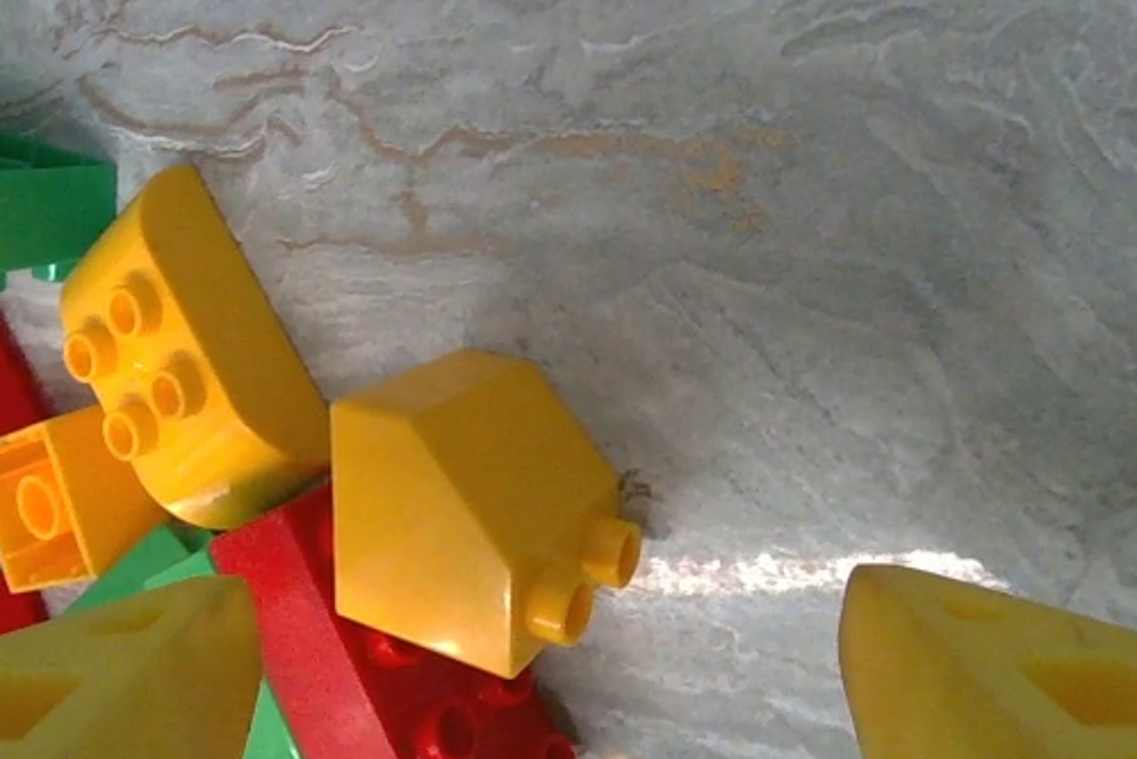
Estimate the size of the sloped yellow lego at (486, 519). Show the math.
Actual size ≈ 4.5 cm
Edges: (486, 352), (486, 671)
Size in pixels = 671 - 352 = 319 px
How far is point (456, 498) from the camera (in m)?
0.109
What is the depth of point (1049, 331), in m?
0.103
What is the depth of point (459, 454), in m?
0.114
